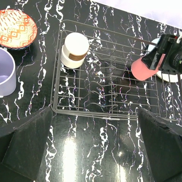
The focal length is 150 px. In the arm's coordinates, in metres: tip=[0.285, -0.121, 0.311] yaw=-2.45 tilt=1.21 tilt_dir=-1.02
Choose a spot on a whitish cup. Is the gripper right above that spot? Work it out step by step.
Whitish cup: at (75, 49)
Spot straight below the gripper: (58, 130)
Error right in the picture ≈ 0.011 m
Error up in the picture ≈ 0.197 m
Picture right, in the arm's axes = (cos(yaw), sin(yaw)) = (cos(-2.45), sin(-2.45)) = (-0.770, -0.638)
Picture up, in the arm's axes = (-sin(yaw), cos(yaw)) = (0.638, -0.770)
Move = error right × picture right + error up × picture up = 0.011 × (-0.770, -0.638) + 0.197 × (0.638, -0.770) = (0.117, -0.159) m
New position = tip + move = (0.285, -0.121) + (0.117, -0.159) = (0.402, -0.280) m
Length of the move = √(0.117² + (-0.159)²) = 0.197 m
Lined up (within 0.02 m)? 0.197 ≥ 0.02, so no
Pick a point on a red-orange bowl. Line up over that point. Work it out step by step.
Red-orange bowl: at (12, 28)
Spot straight below the gripper: (58, 130)
Error right in the picture ≈ -0.164 m
Error up in the picture ≈ 0.282 m
Picture right, in the arm's axes = (cos(yaw), sin(yaw)) = (cos(-2.45), sin(-2.45)) = (-0.770, -0.638)
Picture up, in the arm's axes = (-sin(yaw), cos(yaw)) = (0.638, -0.770)
Move = error right × picture right + error up × picture up = -0.164 × (-0.770, -0.638) + 0.282 × (0.638, -0.770) = (0.306, -0.113) m
New position = tip + move = (0.285, -0.121) + (0.306, -0.113) = (0.591, -0.234) m
Length of the move = √(0.306² + (-0.113)²) = 0.326 m
Already lined up (within 0.02 m)? 0.326 ≥ 0.02, so no
